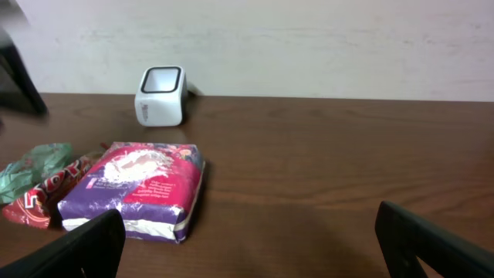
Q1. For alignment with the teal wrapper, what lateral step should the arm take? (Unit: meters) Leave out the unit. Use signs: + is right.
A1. -0.282

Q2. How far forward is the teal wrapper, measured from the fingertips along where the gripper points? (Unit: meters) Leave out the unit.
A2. 0.234

